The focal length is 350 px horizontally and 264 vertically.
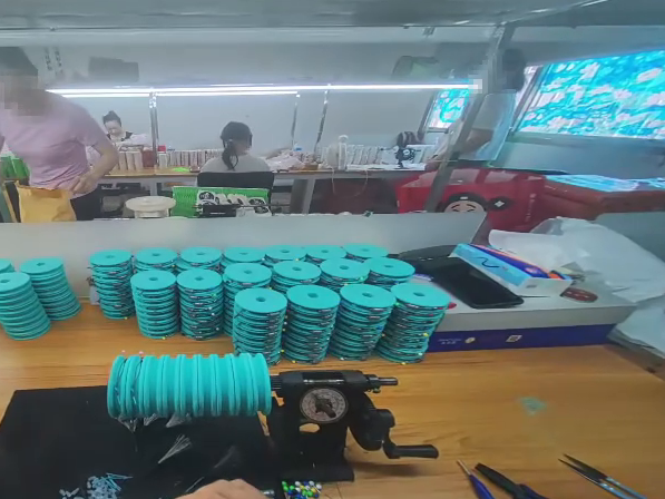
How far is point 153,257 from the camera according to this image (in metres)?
0.60

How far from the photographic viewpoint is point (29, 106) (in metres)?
0.86

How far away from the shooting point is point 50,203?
0.73m

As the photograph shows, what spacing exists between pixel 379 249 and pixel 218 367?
462 mm

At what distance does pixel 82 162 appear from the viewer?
1063 millimetres

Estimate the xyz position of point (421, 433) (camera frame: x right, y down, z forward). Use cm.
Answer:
(11.2, 33.6, 56.0)

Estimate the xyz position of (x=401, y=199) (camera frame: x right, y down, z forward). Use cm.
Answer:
(21.9, -23.1, 143.5)

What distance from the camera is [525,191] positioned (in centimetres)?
139.5

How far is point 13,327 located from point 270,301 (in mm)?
480

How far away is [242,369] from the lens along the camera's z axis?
1.583ft

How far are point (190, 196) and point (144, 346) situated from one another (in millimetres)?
799

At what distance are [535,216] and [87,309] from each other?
138.0 centimetres

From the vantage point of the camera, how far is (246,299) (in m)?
0.54

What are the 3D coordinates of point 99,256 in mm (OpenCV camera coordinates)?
(-425, 18, 569)

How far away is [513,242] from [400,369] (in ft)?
1.29

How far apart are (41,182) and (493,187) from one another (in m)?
1.56

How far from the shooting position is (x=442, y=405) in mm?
624

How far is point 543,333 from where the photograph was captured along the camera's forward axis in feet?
2.79
